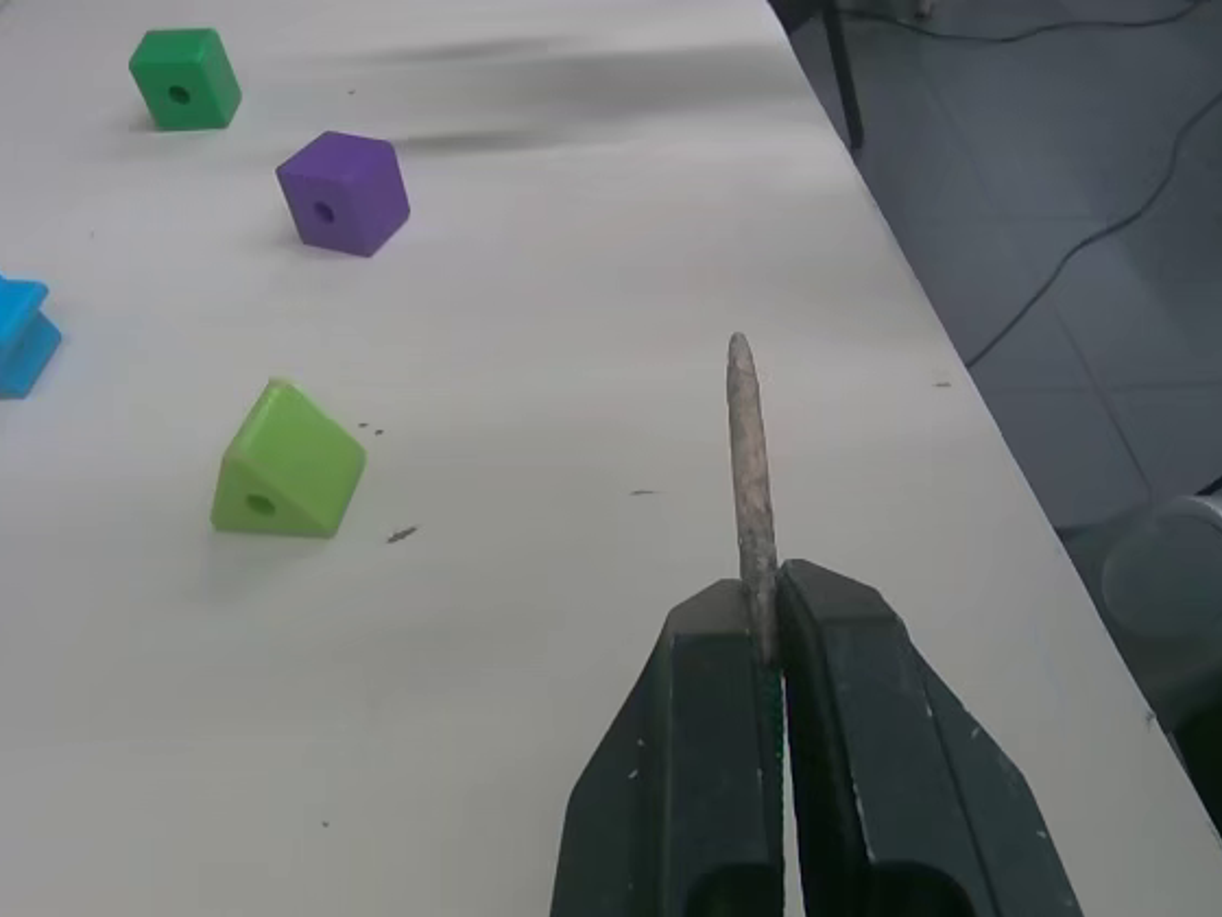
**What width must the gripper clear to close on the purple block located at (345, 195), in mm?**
Close to 39 millimeters.

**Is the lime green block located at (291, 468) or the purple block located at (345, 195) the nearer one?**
The lime green block is closer.

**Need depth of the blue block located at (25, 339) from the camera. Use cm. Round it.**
Around 25 centimeters.

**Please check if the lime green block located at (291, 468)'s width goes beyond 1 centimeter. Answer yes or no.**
yes

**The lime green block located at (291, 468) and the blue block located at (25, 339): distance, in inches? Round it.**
It comes to 4 inches.

